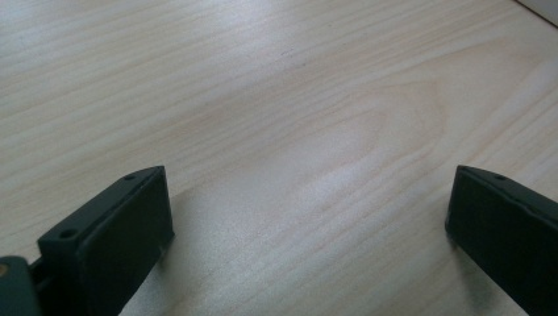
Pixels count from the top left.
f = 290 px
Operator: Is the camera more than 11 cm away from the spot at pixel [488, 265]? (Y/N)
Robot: N
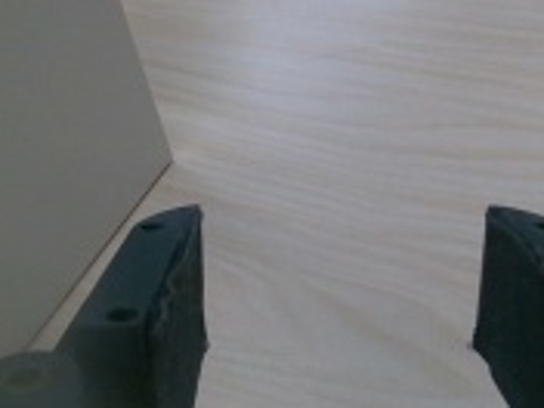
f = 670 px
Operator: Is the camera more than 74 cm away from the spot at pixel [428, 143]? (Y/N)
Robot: N
